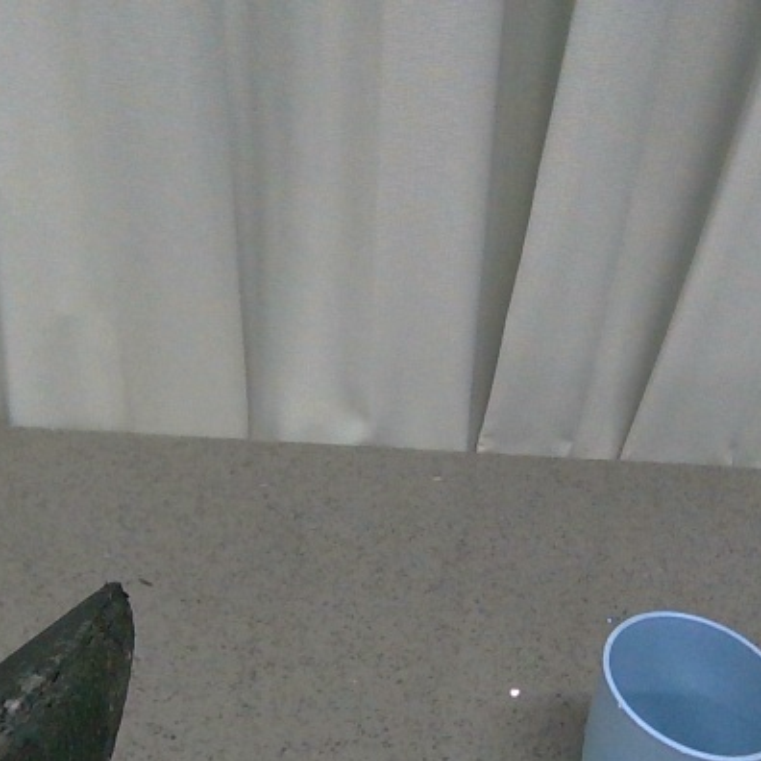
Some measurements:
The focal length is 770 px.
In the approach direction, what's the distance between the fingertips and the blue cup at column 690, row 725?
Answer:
18.5 cm ahead.
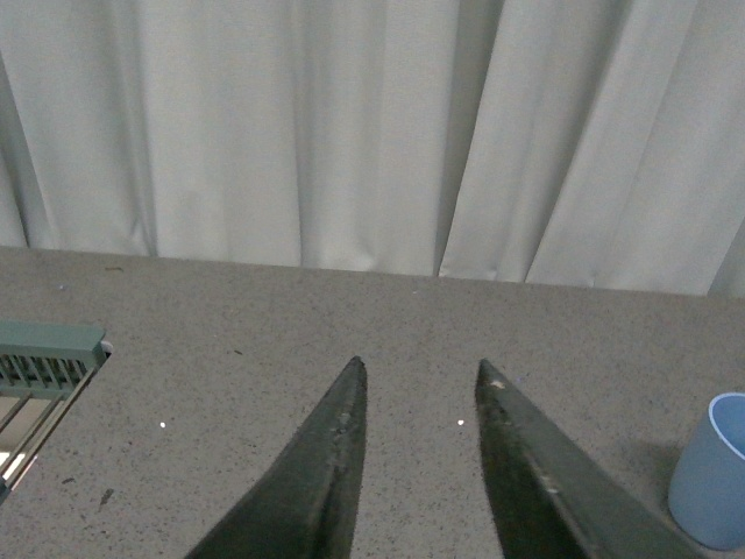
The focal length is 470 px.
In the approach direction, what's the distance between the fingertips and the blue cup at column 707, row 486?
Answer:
13.8 cm ahead.
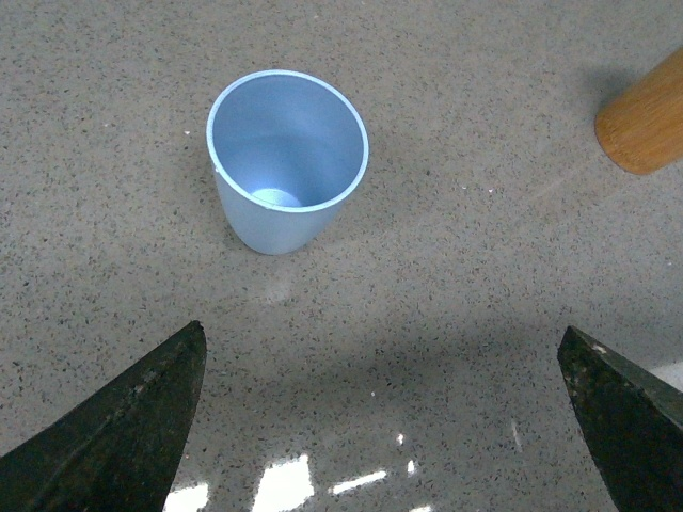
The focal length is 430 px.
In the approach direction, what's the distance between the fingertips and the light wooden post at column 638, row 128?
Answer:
29.9 cm ahead.
